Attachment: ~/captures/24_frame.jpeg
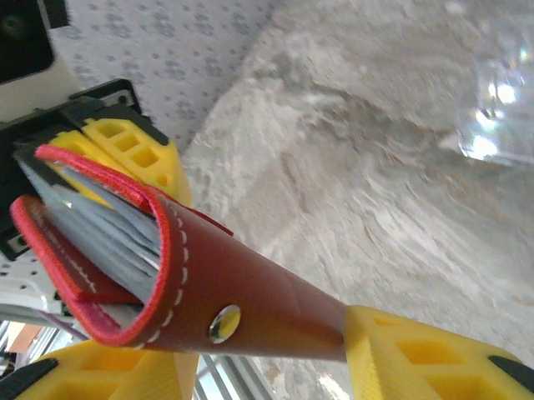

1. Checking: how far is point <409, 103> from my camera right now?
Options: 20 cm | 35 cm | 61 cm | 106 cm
35 cm
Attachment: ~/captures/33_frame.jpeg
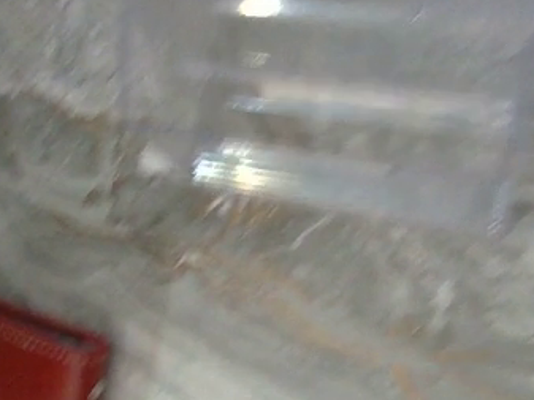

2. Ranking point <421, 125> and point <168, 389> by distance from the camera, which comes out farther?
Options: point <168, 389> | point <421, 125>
point <168, 389>
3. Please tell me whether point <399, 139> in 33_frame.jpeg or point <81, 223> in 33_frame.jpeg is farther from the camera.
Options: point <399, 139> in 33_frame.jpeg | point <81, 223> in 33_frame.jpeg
point <81, 223> in 33_frame.jpeg
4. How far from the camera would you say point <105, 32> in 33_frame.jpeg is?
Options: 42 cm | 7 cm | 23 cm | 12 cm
23 cm
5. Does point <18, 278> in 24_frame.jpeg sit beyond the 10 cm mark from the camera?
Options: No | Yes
Yes
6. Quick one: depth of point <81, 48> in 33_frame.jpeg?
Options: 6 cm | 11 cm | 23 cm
23 cm
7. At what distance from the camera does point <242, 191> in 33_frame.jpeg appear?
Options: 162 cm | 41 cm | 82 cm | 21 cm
21 cm
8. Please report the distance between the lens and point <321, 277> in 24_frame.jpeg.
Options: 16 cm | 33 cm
33 cm
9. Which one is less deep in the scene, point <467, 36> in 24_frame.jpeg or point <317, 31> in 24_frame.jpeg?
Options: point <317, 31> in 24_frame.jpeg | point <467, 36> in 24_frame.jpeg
point <467, 36> in 24_frame.jpeg
